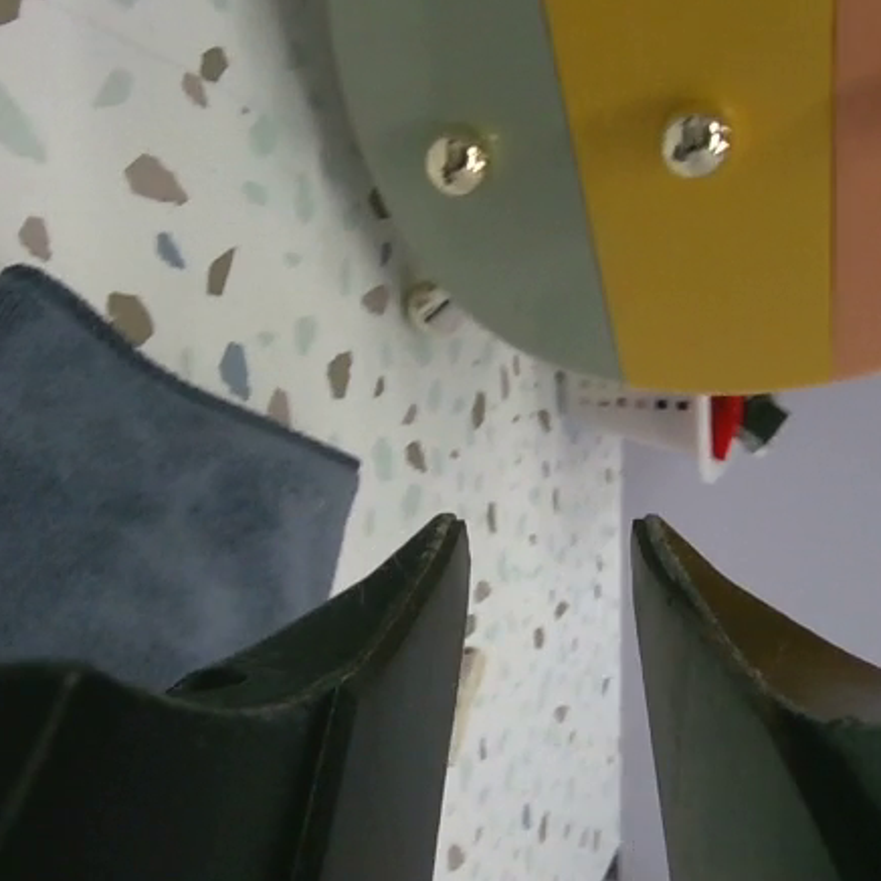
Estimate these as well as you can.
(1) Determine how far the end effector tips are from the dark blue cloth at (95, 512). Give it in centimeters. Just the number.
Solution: 11.5
